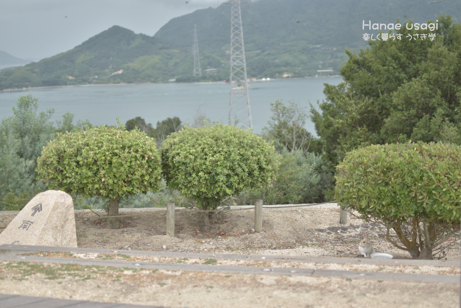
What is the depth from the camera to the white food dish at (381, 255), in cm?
479.9
